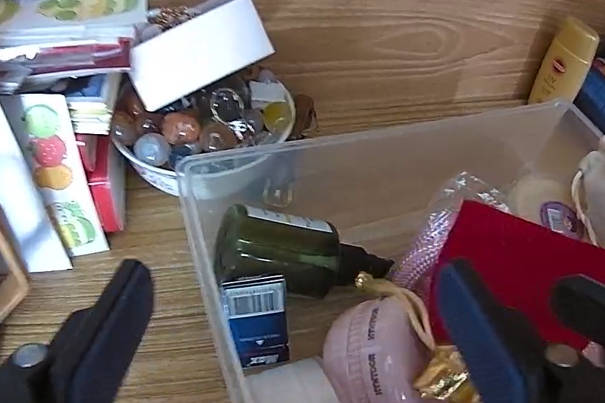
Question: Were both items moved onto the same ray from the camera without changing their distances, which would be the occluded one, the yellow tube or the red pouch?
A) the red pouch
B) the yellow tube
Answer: B)

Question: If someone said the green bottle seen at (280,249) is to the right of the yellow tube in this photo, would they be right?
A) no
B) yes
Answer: A)

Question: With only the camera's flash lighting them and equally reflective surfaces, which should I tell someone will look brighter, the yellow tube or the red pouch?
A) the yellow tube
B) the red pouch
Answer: B)

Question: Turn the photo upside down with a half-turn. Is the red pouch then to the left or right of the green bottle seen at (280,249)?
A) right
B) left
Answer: B)

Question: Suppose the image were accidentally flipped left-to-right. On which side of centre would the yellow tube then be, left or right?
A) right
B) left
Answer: B)

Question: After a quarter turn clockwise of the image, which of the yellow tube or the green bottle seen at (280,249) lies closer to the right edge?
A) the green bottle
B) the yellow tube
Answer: B)

